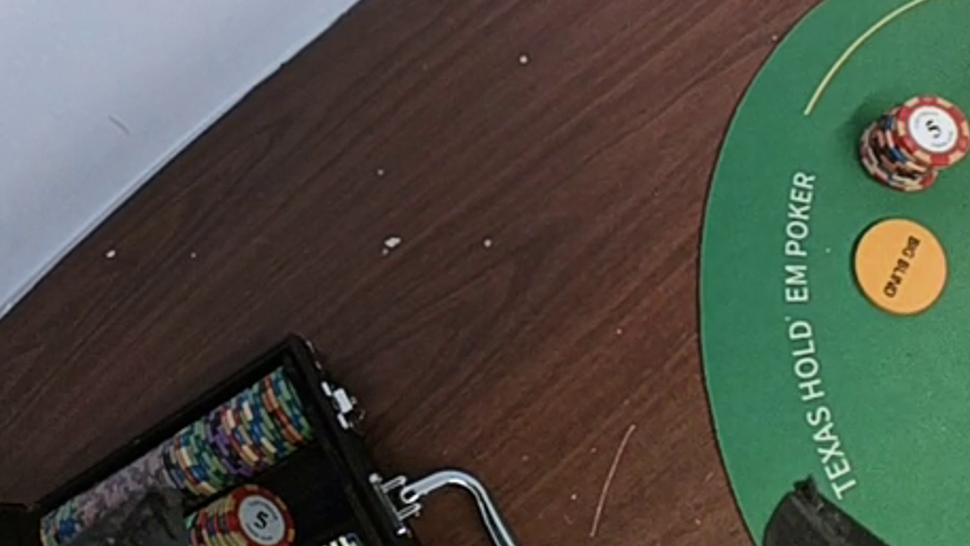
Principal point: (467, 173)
Operator: Assuming the axes x right, y down, z forward, what is the location of the orange button in cm relative to the camera?
Robot: [21.0, 4.7, 30.5]
